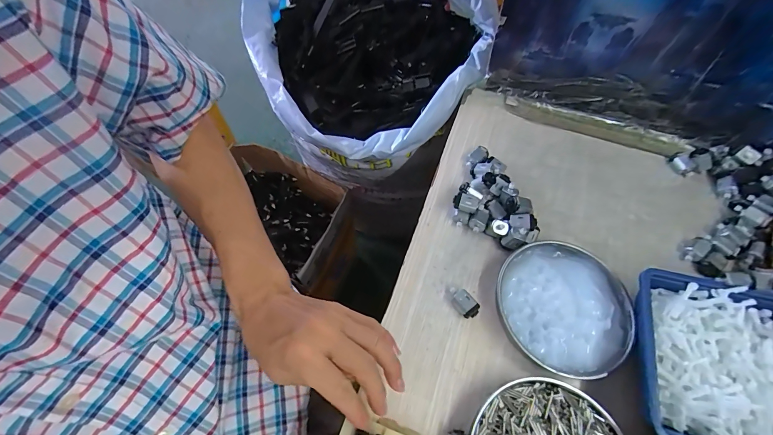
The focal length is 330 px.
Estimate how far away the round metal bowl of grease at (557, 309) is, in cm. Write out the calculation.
Edges: (497, 309), (633, 309)
Real size ≈ 13.9 cm
Size in pixels = 633 - 497 = 136 px
Distance from the camera = focal length * real size / size in pixels = 330 * 13.9 / 136 = 33.7 cm
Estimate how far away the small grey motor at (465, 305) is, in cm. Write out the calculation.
Edges: (453, 292), (475, 315)
Real size ≈ 3.4 cm
Size in pixels = sqrt((475 - 453)^2 + (315 - 292)^2) = 32 px
Distance from the camera = focal length * real size / size in pixels = 330 * 3.4 / 32 = 35.1 cm
